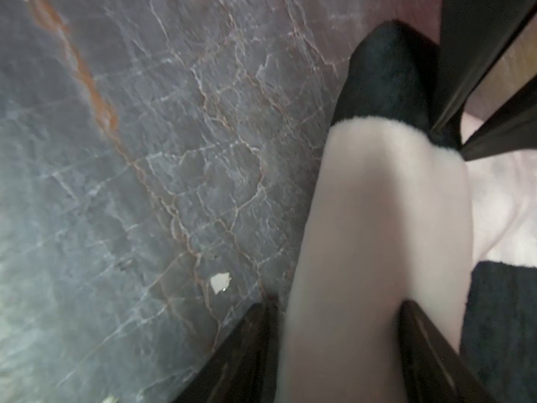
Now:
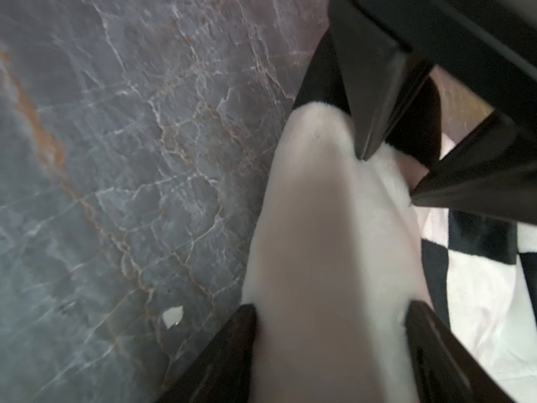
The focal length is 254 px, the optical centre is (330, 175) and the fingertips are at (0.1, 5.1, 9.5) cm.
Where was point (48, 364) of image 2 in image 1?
[110, 317]
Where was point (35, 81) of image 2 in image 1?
[92, 51]
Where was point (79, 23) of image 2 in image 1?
out of view
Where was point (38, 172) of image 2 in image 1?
[96, 136]
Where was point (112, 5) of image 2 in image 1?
out of view
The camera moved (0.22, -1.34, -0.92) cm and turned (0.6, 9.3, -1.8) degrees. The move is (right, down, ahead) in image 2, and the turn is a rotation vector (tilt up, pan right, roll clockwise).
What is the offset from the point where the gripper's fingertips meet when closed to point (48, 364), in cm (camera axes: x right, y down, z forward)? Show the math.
Same point in image 1: (110, 317)
Lens distortion: small
Corrected for the turn = (110, 317) rotated by (-0.6, -9.3, 1.8) degrees = (18, 338)
Shift in x = 18 - 48 = -30 px
Pixels from centre = 18 - 330 = -312 px
Depth = (focal length * move right - pixels from centre * move ahead) / shift = (254 * 0.22 - (-312) * (-0.92)) / (-30) = (55.88 - 287.04) / (-30) = -231.16 / (-30) = 7.7 cm
Right of the camera ~ -8.6 cm
Down from the camera ~ 5.4 cm
Offset = (right, down, depth) - fingertips = (-8.6, 5.4, 7.7) - (0.1, 5.1, 9.5) = (-8.7, 0.3, -1.8) cm
Between the fingers? no
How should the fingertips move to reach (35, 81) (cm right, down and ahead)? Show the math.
Same point in image 1: (92, 51)
Lens distortion: small
Corrected for the turn = (92, 51) rotated by (-0.6, -9.3, 1.8) degrees = (7, 21)
Shift in y = 21 - 81 = -60 px
Pixels from centre = 21 - 175 = -154 px
Depth = (focal length * move down - pixels from centre * move ahead) / shift = (254 * (-1.34) - (-154) * (-0.92)) / (-60) = (-340.36 - 141.68) / (-60) = -482.04 / (-60) = 8.0 cm
Right of the camera ~ -9.3 cm
Down from the camera ~ -2.8 cm
Offset = (right, down, depth) - fingertips = (-9.3, -2.8, 8.0) - (0.1, 5.1, 9.5) = (-9.4, -7.9, -1.5) cm
Between the fingers? no
